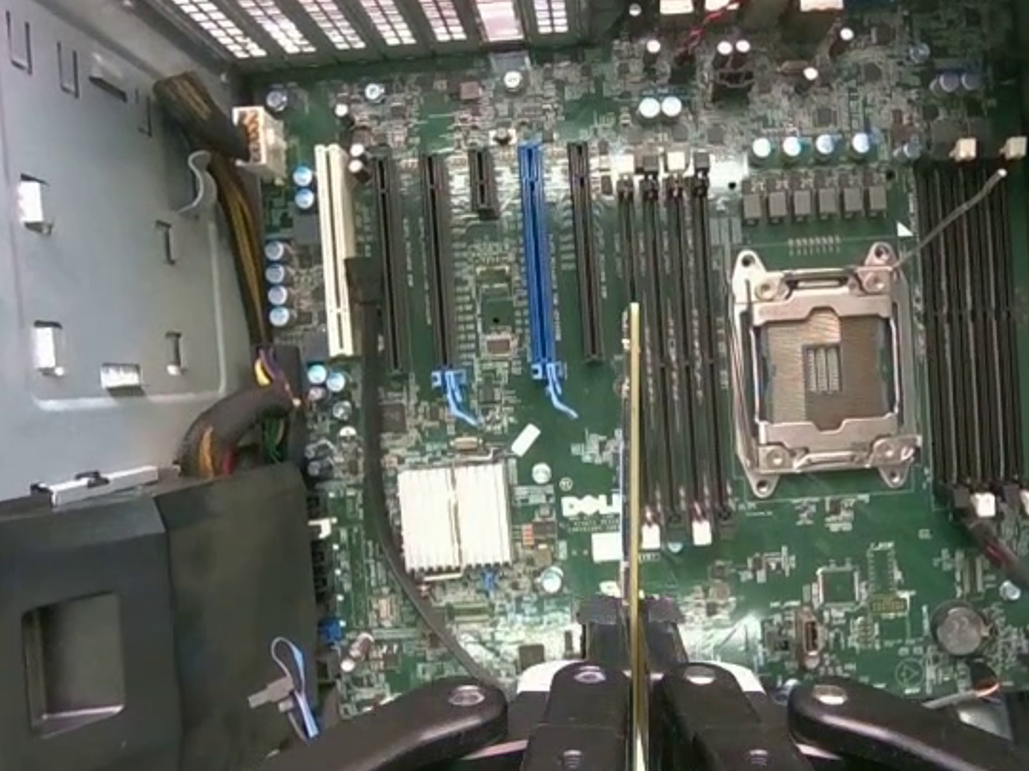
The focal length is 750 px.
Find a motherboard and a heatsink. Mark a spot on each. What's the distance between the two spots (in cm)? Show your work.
Motherboard: at (740, 179), depth: about 31.7 cm
Heatsink: at (453, 505), depth: about 31.6 cm
Gap across the image: about 18.3 cm
Depth gap = 31.7 - 31.6 = 0.1 cm
Total distance = sqrt(gap across the image^2 + depth gap^2) = sqrt(18.3^2 + 0.1^2) = 18.3 cm
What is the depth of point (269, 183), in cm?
31.8
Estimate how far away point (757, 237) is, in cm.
31.7
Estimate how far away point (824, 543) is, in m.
0.320
